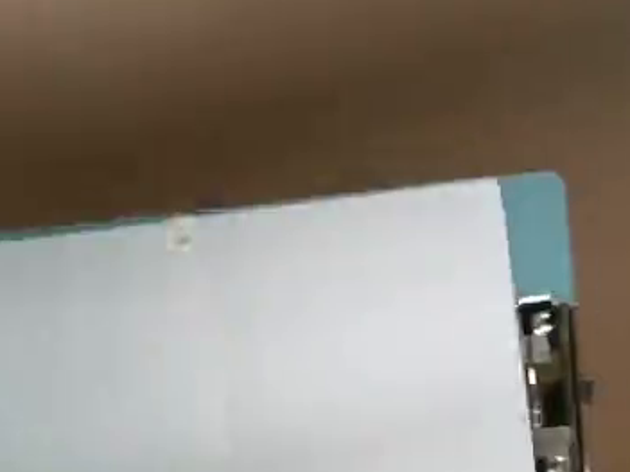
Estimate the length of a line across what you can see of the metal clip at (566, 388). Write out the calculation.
Real size ≈ 3.2 cm
Edge pixels: (528, 393), (591, 386)
Size in pixels = √((591 - 528)² + (393 - 386)²) = 63 px
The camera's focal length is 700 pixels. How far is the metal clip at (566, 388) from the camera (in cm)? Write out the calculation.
Distance from the camera = focal length × real size / size in pixels = 700 × 3.2 / 63 = 35.6 cm
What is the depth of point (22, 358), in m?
0.346
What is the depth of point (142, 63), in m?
0.337
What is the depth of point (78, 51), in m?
0.336
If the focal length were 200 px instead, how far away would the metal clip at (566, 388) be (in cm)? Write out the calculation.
Distance from the camera = focal length × real size / size in pixels = 200 × 3.2 / 63 = 10.2 cm
